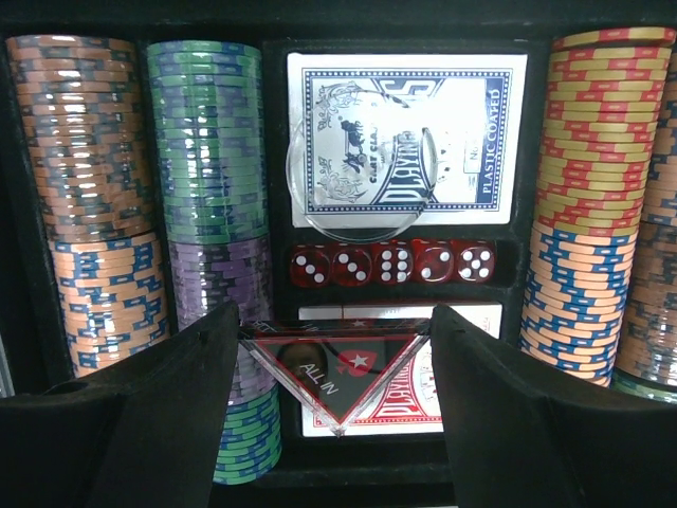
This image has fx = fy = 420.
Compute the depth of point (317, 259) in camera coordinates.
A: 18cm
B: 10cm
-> A
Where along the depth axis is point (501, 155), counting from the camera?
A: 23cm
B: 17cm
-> B
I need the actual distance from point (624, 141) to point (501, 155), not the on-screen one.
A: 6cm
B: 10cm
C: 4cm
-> C
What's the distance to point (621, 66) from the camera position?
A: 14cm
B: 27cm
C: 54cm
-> A
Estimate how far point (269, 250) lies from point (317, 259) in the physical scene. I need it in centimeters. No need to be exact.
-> 2cm
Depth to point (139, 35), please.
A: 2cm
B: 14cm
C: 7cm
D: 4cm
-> B
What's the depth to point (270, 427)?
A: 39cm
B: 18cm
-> B
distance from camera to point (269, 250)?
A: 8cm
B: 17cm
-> B
